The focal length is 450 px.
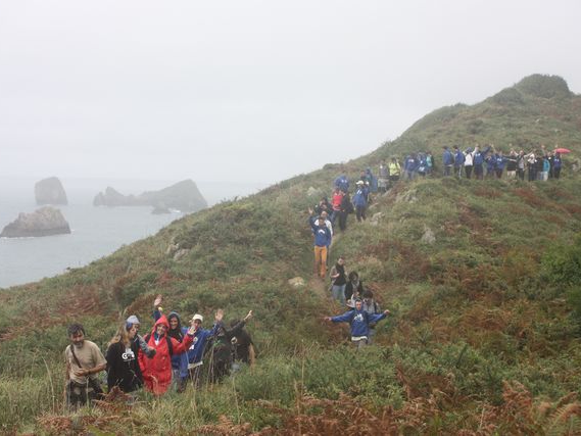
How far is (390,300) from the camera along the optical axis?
41.2 feet

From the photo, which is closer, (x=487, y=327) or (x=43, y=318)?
(x=487, y=327)

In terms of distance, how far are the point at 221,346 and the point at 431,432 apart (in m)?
4.62

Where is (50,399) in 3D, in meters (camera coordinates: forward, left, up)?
(6.76, 3.61, -2.74)

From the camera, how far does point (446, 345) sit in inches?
314

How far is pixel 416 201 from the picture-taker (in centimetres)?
1980

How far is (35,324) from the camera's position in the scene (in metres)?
13.5

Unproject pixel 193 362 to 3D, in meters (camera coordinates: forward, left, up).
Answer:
(8.34, 1.79, -2.67)

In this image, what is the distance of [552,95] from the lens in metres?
49.3

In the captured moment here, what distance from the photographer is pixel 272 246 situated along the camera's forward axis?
61.0 feet

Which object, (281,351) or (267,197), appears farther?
(267,197)

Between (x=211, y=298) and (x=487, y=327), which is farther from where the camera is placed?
(x=211, y=298)

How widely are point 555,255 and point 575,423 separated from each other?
324 inches

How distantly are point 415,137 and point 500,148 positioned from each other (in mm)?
9257

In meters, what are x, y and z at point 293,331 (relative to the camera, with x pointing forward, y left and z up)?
(11.51, -0.07, -2.87)

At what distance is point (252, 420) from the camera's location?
518 cm

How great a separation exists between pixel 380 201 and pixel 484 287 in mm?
10876

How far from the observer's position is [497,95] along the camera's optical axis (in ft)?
155

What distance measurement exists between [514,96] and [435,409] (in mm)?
48312

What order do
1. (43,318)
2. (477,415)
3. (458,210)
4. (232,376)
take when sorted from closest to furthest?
(477,415) < (232,376) < (43,318) < (458,210)

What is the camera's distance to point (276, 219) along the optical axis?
67.3 feet

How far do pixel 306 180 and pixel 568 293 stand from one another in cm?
2412

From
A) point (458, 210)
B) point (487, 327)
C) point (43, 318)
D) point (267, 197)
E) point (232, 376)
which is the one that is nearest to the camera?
point (232, 376)
